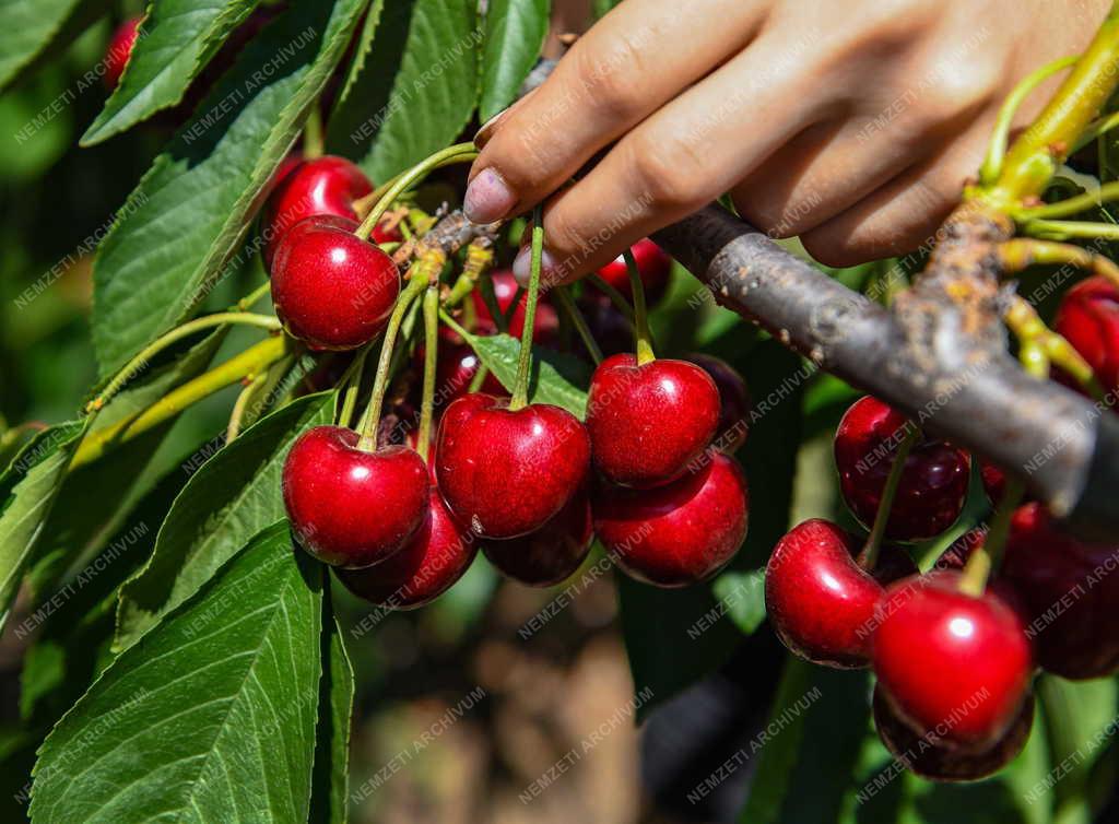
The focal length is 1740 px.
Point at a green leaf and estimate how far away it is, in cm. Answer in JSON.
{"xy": [216, 515], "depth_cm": 32.7}
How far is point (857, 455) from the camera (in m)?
0.310
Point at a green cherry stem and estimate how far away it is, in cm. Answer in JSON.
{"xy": [529, 314], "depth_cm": 30.7}
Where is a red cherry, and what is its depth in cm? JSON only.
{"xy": [950, 659], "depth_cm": 24.4}
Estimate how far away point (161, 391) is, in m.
0.349
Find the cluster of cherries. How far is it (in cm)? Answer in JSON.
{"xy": [496, 439], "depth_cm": 30.2}
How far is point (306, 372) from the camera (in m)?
0.340
